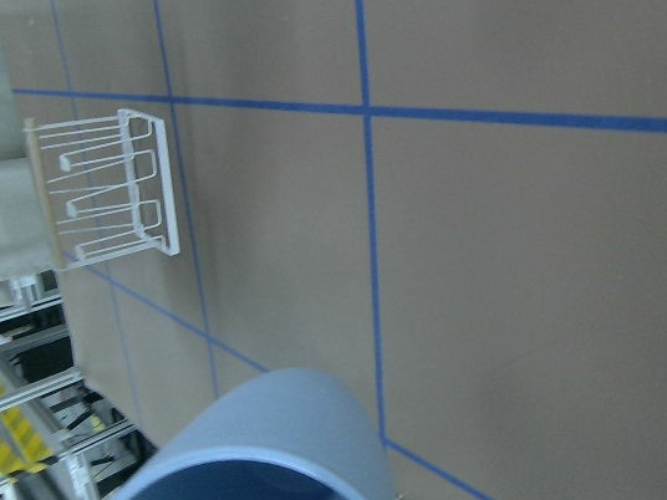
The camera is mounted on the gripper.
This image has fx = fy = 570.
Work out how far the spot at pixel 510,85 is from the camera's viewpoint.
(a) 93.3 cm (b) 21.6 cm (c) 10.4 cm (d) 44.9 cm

(d) 44.9 cm

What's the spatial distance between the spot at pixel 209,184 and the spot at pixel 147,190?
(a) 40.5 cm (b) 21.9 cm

(b) 21.9 cm

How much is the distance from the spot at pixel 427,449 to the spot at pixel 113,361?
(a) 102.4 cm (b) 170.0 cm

(a) 102.4 cm

